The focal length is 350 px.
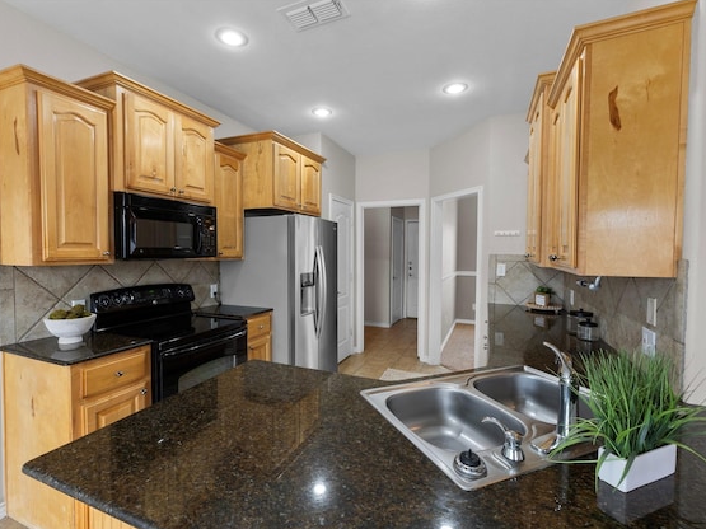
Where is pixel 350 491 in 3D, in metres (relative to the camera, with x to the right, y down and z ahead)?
(-0.01, 0.45, 0.70)

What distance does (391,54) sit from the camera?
7.55 feet

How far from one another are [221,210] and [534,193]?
229cm

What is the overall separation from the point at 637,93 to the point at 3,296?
9.46 feet

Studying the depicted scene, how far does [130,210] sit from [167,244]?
32cm

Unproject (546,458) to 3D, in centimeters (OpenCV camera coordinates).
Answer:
(44, 45, 82)

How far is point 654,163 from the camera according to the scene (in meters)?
1.21

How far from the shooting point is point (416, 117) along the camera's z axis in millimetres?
3388

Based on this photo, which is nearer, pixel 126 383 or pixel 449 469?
pixel 449 469

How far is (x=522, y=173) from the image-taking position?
3257mm

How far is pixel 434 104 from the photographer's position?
10.2 ft

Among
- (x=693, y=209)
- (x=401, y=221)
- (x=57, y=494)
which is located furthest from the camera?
(x=401, y=221)

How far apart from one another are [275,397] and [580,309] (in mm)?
2284

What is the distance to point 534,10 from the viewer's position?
190 cm

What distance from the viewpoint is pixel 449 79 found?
8.69 feet

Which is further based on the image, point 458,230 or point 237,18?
point 458,230

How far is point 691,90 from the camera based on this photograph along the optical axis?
1.16m

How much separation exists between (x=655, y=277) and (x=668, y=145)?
473 millimetres

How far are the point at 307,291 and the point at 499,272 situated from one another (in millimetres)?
1777

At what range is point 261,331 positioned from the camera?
110 inches

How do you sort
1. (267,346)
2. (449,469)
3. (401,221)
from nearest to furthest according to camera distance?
1. (449,469)
2. (267,346)
3. (401,221)

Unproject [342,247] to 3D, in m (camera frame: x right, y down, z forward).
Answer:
(-0.14, -0.22, 4.40)
